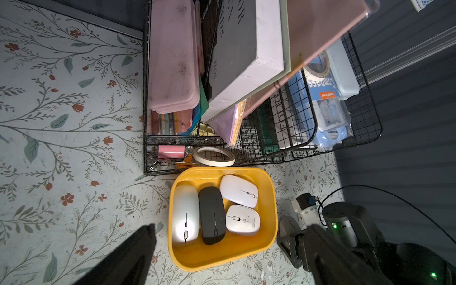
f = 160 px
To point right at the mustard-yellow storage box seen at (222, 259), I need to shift 1 cm left and 23 cm down.
